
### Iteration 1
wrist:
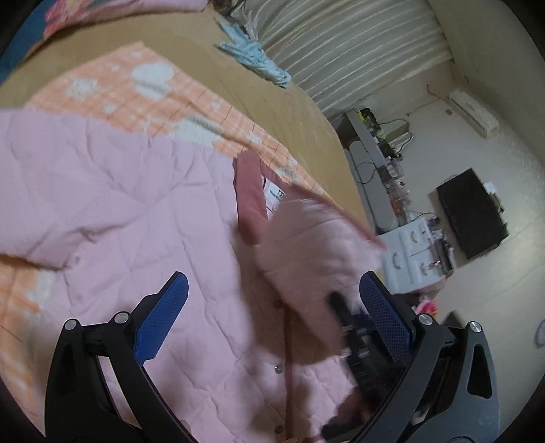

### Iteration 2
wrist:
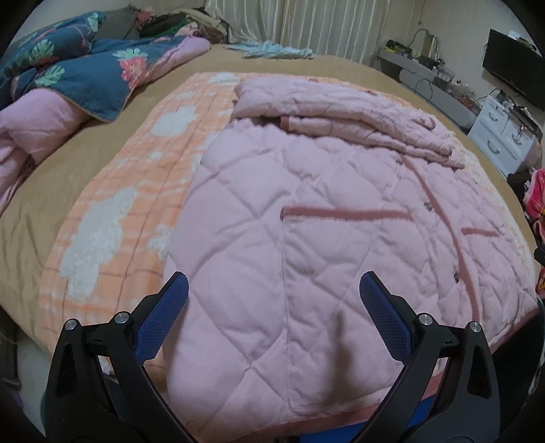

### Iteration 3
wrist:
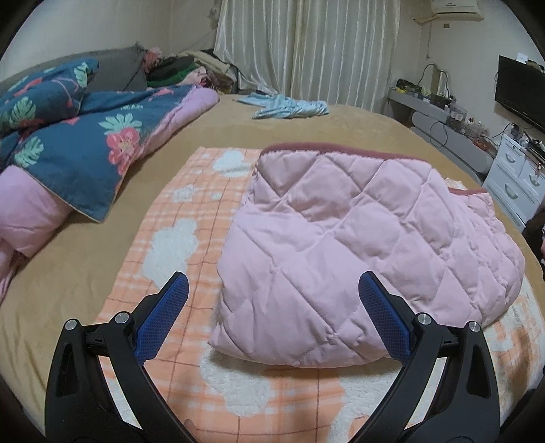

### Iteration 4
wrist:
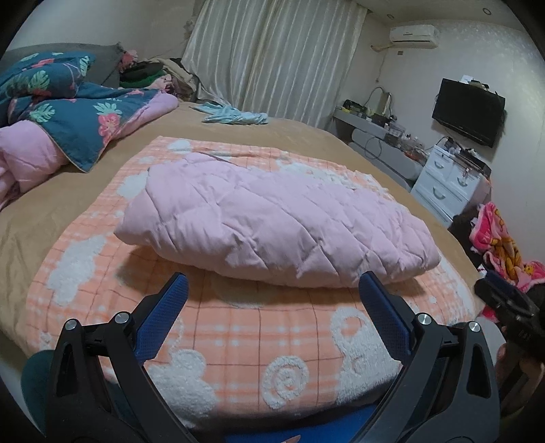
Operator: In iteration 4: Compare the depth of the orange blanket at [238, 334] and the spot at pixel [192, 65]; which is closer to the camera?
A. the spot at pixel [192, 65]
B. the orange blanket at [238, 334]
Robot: B
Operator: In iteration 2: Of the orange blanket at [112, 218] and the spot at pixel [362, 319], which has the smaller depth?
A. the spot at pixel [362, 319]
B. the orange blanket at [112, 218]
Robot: A
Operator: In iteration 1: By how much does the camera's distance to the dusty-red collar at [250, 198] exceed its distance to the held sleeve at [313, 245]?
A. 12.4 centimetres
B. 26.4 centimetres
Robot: A
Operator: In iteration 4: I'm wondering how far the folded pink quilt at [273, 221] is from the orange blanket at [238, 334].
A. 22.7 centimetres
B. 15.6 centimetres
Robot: B
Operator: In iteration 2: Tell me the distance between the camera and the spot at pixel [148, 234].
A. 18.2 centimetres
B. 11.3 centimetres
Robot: A
